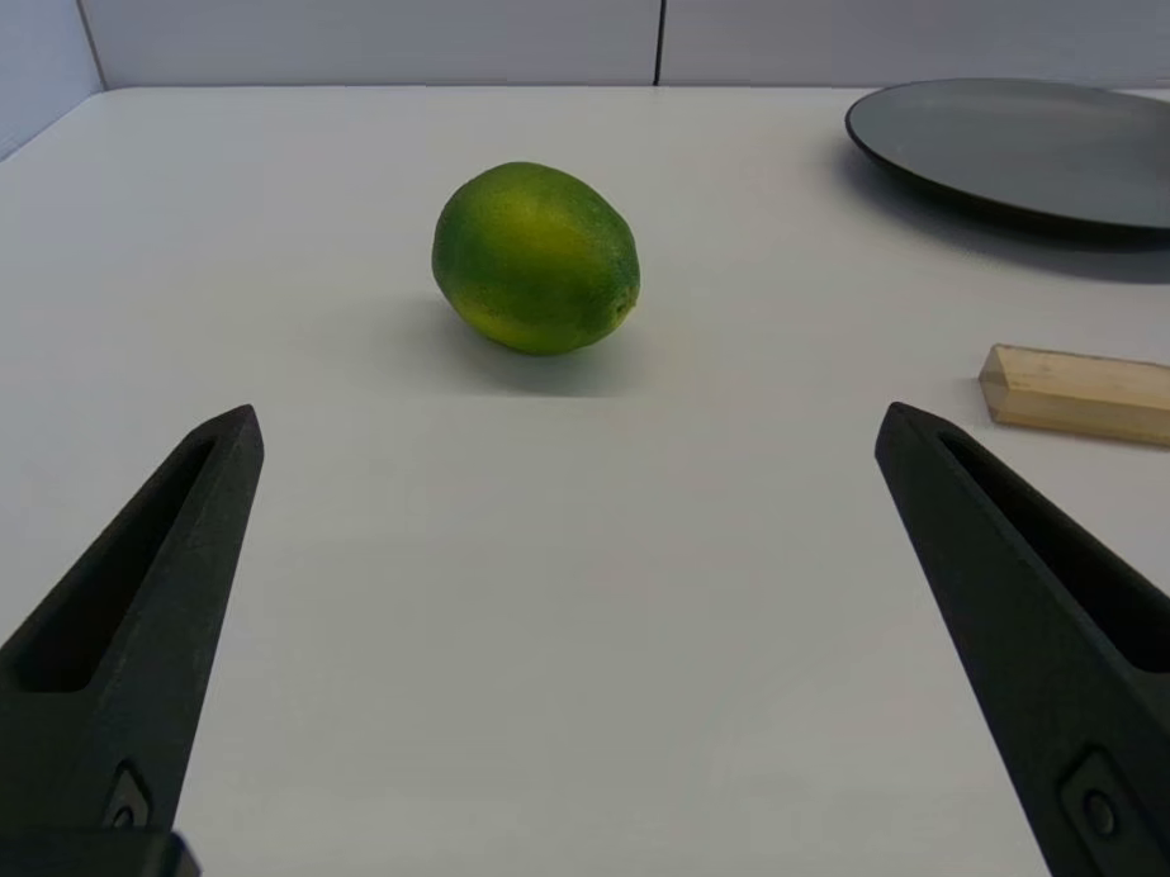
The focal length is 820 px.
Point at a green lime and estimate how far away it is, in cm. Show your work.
Pixel: (534, 255)
Endpoints: (453, 193), (616, 328)
Size in pixels = sqrt((616 - 453)^2 + (328 - 193)^2) = 212 px
Actual size ≈ 7.6 cm
Depth = focal length * actual size / size in pixels = 820 * 7.6 / 212 = 29.4 cm
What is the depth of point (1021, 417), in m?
0.286
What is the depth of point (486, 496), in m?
0.262
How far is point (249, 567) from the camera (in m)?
0.240
